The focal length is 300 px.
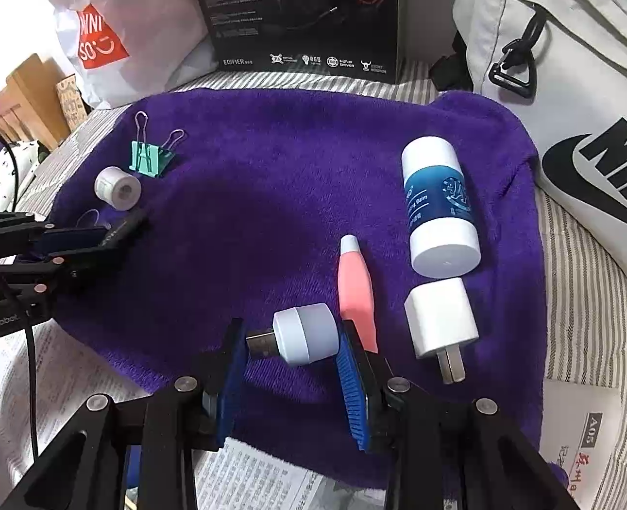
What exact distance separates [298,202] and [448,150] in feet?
0.32

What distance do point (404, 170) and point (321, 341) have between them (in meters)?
0.11

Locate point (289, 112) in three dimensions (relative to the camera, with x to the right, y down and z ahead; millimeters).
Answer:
(-17, -106, 204)

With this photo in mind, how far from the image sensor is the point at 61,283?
121mm

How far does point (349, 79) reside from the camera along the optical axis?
26.7cm

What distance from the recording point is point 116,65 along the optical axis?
230mm

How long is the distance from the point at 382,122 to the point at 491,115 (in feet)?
0.26

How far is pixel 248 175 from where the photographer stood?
200mm

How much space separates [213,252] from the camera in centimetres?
17.1

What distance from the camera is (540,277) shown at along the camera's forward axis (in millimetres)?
112

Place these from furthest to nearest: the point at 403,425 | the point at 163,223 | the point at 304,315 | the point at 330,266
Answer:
1. the point at 163,223
2. the point at 330,266
3. the point at 304,315
4. the point at 403,425

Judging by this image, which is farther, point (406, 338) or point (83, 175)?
point (83, 175)

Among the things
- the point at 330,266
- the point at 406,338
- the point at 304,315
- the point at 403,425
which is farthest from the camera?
the point at 330,266

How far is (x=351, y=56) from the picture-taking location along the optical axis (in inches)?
9.66

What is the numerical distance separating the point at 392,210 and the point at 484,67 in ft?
0.42

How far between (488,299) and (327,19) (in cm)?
26.4

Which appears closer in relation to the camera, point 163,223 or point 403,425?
point 403,425

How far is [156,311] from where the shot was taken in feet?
0.51

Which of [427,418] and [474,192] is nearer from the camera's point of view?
[427,418]

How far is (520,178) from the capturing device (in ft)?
0.47

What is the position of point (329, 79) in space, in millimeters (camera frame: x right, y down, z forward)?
(19, -178, 266)

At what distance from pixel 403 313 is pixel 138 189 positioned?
0.20 metres

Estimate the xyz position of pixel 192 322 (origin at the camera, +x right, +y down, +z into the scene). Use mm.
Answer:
(-66, 37, 151)
